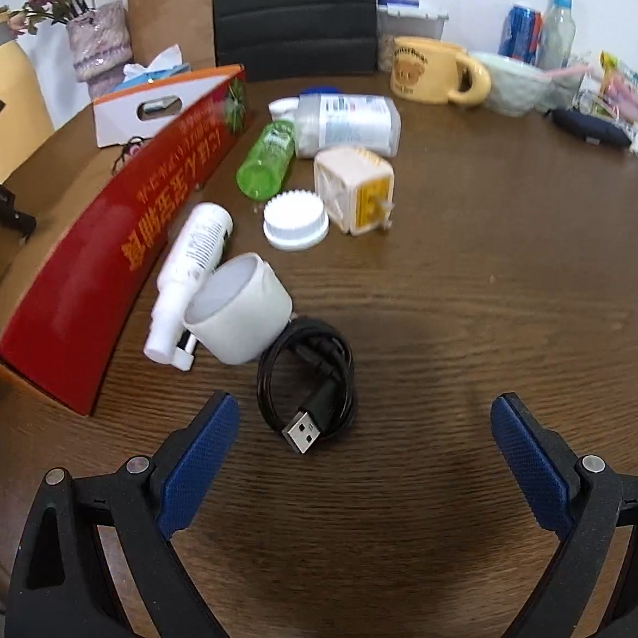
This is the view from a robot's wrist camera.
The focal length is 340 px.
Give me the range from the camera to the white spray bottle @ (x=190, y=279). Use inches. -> I'd say 5.9in.
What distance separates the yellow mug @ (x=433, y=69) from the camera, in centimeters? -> It's about 32.5cm away.
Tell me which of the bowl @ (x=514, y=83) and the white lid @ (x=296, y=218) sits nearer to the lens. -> the white lid
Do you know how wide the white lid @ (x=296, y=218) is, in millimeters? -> 39mm or so.
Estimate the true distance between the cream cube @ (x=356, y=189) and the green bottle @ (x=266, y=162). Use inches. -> 3.0in
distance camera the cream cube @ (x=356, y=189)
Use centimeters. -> Approximately 17.3cm.
